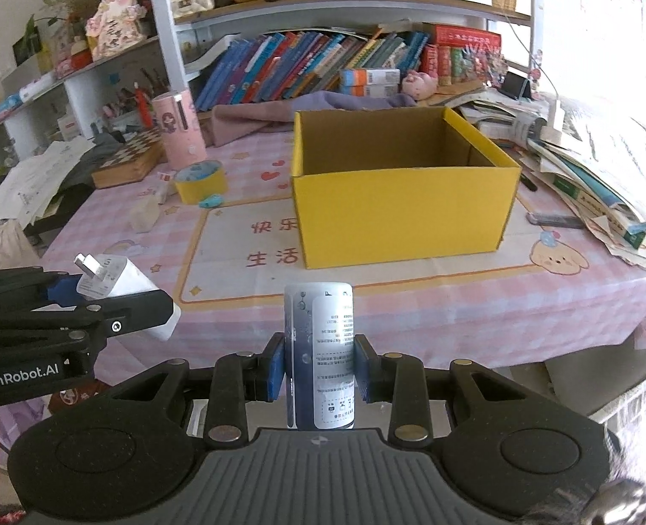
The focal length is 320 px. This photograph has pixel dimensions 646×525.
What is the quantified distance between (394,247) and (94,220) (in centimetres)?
55.7

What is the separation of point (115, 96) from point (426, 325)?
1.248 m

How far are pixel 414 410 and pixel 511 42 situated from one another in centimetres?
109.1

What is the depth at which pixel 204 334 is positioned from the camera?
32.7 centimetres

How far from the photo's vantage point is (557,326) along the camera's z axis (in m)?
0.341

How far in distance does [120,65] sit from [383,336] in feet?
4.029

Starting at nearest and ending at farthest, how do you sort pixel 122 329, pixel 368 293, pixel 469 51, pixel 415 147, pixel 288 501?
pixel 288 501, pixel 122 329, pixel 368 293, pixel 415 147, pixel 469 51

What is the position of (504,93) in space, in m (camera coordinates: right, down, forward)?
(0.473, -0.439, 0.639)

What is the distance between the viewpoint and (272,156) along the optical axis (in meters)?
0.601

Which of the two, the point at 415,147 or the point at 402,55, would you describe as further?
the point at 402,55

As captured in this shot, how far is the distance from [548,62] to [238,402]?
1406mm

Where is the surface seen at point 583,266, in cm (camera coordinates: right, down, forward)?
(36.0, 0.4, 32.8)

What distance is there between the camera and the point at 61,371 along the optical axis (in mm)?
74

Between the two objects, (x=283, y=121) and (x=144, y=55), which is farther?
(x=144, y=55)

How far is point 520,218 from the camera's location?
1.334ft

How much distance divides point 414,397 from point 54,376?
0.365 feet

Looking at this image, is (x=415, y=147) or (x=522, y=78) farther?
(x=522, y=78)

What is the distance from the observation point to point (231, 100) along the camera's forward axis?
775 millimetres

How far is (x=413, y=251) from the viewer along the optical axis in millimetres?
350

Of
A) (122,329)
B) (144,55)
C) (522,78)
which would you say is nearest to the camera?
(122,329)

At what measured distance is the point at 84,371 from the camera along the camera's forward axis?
0.083 m

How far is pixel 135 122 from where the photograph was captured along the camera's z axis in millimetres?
841

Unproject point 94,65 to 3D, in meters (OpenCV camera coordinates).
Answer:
(-0.675, -0.589, 0.615)
